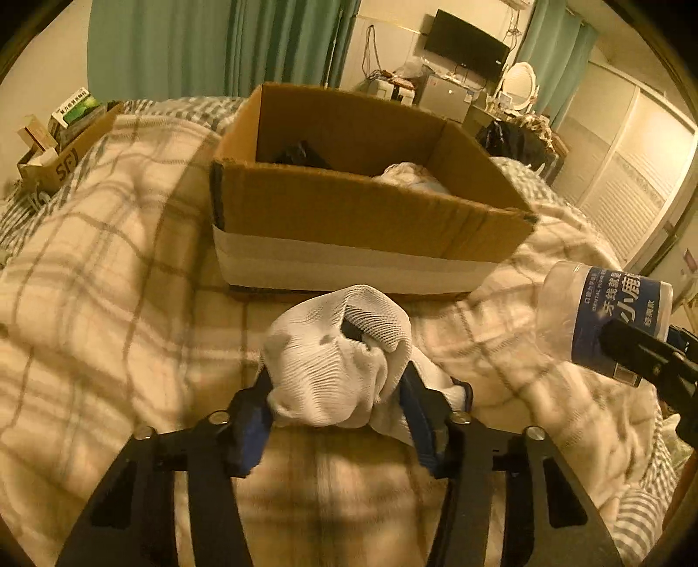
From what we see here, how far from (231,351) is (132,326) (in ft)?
0.231

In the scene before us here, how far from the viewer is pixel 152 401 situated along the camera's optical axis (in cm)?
11.5

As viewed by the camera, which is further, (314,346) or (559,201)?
(559,201)

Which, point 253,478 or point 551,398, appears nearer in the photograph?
point 253,478

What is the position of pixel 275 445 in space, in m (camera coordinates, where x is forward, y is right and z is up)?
(0.128, -0.034, -0.081)

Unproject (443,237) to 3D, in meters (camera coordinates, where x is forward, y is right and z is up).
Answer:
(0.149, 0.063, 0.036)

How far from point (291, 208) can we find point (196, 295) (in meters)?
0.105

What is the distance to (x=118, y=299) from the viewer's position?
127 millimetres

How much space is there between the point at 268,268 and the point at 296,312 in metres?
0.060

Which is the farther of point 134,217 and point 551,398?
point 134,217

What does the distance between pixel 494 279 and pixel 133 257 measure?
314 millimetres

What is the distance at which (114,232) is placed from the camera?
0.139m

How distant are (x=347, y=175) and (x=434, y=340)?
152 millimetres

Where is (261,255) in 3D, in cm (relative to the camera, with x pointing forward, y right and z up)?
(14.7, -4.4, 2.4)

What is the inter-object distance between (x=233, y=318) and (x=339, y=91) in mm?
237

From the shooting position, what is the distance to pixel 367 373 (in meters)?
0.097

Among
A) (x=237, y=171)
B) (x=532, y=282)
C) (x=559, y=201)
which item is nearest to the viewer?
(x=237, y=171)

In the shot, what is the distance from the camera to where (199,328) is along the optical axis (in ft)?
0.553

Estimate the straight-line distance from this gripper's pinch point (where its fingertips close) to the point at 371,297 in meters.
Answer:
0.043

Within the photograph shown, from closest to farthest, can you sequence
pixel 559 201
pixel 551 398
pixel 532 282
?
pixel 551 398
pixel 532 282
pixel 559 201

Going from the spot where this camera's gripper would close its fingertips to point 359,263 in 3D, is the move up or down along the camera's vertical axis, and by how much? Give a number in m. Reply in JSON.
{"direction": "up", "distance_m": 0.056}

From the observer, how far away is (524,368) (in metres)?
0.163

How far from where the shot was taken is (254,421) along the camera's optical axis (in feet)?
0.252

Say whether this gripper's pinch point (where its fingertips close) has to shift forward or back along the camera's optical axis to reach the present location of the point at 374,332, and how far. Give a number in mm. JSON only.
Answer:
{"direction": "back", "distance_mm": 27}

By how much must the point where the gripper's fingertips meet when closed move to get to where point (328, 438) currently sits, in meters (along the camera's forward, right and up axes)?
(0.003, -0.005, -0.042)

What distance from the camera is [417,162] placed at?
293mm

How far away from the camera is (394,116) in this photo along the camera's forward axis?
24.0 cm
